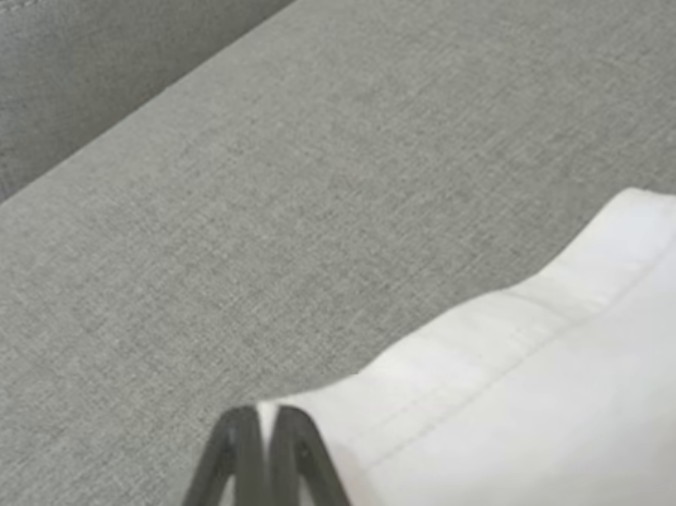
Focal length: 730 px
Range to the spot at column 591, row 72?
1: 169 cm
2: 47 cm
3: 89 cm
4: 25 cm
4

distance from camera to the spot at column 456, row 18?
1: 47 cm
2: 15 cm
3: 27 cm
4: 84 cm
3

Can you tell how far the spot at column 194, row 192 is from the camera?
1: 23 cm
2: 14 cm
1

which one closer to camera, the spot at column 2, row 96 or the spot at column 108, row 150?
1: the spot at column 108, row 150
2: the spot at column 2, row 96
1

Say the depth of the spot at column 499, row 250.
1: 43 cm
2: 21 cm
2

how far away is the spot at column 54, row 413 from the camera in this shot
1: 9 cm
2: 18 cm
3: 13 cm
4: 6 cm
2

